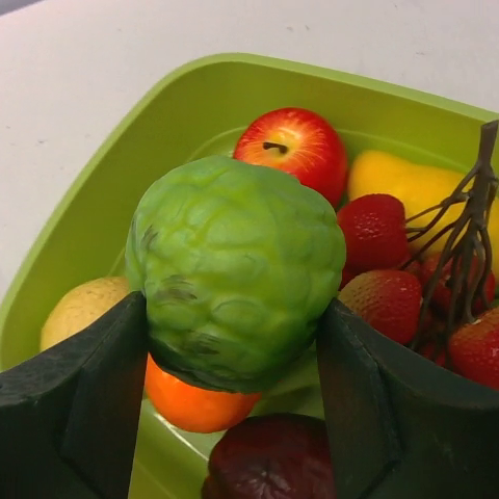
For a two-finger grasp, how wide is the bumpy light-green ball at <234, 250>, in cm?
6.3
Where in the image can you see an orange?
<191, 408>
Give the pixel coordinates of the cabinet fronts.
Not in frame.
